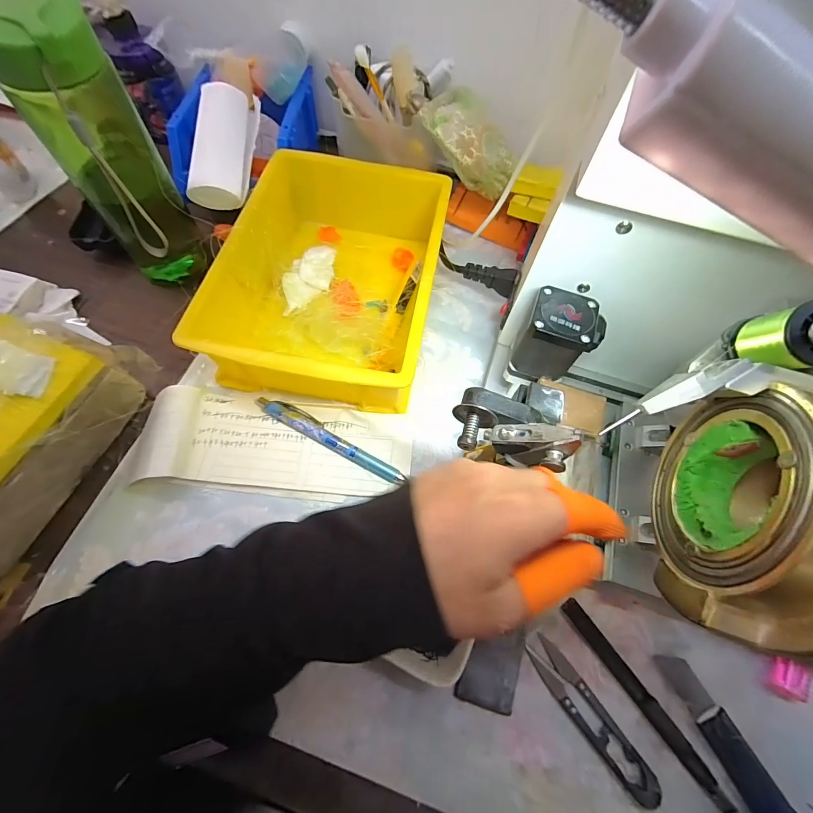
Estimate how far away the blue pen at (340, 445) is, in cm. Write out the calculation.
Opposite edges: (259, 398), (405, 480)
True span across the line of sight ~ 14.0 cm
Span in pixels = sqrt((405 - 259)**2 + (480 - 398)**2) = 167 px
Focal length ~ 380 px
Distance = focal length * true span / span in pixels = 380 * 14.0 / 167 = 31.9 cm
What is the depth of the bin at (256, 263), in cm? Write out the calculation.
Opposite edges: (325, 154), (279, 393)
True span across the line of sight ~ 22.6 cm
Span in pixels = sqrt((325 - 279)**2 + (393 - 154)**2) = 243 px
Distance = focal length * true span / span in pixels = 380 * 22.6 / 243 = 35.3 cm
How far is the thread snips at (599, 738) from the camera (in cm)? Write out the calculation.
Opposite edges: (527, 645), (654, 809)
True span across the line of sight ~ 13.5 cm
Span in pixels = sqrt((654 - 527)**2 + (809 - 645)**2) = 207 px
Distance = focal length * true span / span in pixels = 380 * 13.5 / 207 = 24.8 cm
